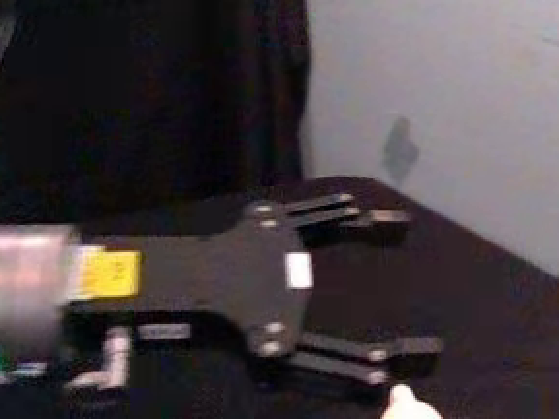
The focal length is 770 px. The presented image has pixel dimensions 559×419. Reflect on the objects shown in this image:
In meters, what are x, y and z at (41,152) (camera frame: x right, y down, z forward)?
(-0.265, -0.065, 0.903)

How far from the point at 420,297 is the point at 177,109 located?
47.7 cm

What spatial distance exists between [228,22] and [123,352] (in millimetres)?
674

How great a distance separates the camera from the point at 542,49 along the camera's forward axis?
0.561 metres

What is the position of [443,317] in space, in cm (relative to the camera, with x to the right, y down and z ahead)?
(12.1, 7.9, 55.1)

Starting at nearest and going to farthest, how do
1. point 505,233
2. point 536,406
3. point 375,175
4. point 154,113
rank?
point 536,406 < point 505,233 < point 375,175 < point 154,113

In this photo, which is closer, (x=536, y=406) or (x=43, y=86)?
(x=536, y=406)

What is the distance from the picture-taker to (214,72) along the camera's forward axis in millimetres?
957

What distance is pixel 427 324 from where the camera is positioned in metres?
0.541

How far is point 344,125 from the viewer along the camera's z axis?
88.5 cm

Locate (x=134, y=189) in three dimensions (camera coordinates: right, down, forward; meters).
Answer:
(-0.173, -0.025, 0.962)

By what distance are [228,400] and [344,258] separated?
0.222 m

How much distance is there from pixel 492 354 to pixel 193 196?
569 mm

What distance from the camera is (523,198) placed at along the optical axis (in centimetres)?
61.8

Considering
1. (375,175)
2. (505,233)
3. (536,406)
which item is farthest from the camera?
(375,175)

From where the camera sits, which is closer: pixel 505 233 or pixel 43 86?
pixel 505 233

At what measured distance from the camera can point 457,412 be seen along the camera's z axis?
1.450ft

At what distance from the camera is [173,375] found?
501 millimetres

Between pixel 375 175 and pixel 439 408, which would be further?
pixel 375 175

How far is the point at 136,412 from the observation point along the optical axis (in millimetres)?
467

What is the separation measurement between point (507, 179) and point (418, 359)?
37.2cm

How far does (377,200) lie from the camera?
782mm

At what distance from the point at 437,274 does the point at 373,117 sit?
25.5cm
